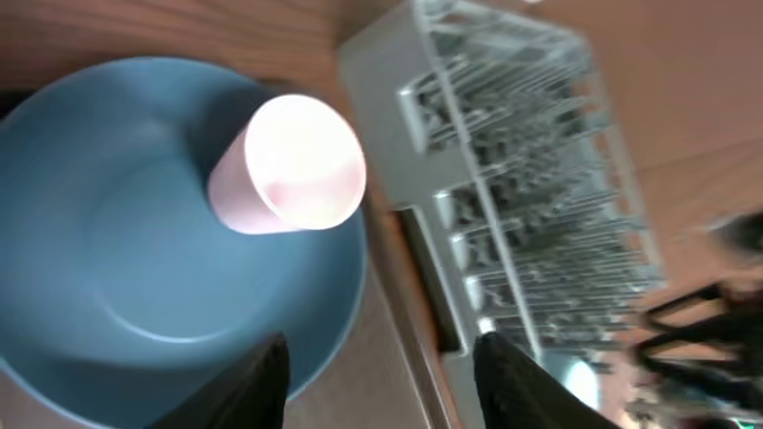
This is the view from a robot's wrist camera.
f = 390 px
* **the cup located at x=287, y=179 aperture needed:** 8.9 cm
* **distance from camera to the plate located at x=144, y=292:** 22.2 cm
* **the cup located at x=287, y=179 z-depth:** 25.6 cm
